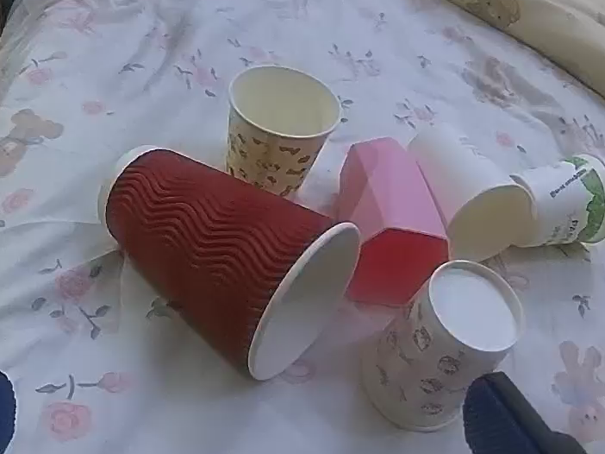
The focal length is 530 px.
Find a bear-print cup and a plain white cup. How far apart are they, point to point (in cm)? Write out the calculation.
Bear-print cup: pixel (283, 130), depth ≈ 29.7 cm
Plain white cup: pixel (472, 195), depth ≈ 29.0 cm
Gap across the image ≈ 11.8 cm
Depth gap = 29.7 − 29.0 = 0.7 cm
Total distance = √(gap across the image² + depth gap²) = √(11.8² + 0.7²) = 11.8 cm
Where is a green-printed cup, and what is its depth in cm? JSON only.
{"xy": [571, 199], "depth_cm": 30.7}
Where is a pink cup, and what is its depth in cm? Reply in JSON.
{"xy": [386, 221], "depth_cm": 26.8}
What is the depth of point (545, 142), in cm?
43.4
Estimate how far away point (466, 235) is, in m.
0.310
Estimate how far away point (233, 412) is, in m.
0.247
